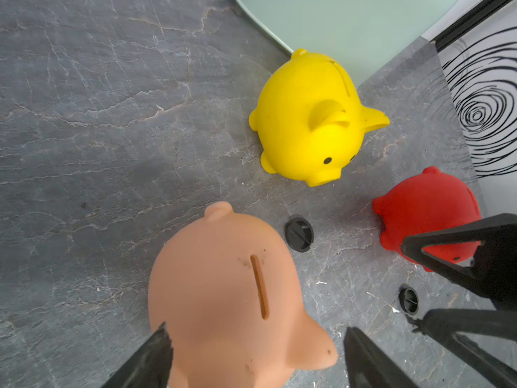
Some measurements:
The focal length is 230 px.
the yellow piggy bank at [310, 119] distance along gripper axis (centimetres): 14
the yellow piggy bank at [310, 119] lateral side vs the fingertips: right
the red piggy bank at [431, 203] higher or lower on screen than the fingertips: higher
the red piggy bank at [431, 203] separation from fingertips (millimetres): 281
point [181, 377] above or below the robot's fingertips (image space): below
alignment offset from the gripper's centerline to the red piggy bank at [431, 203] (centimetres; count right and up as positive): 21, -4
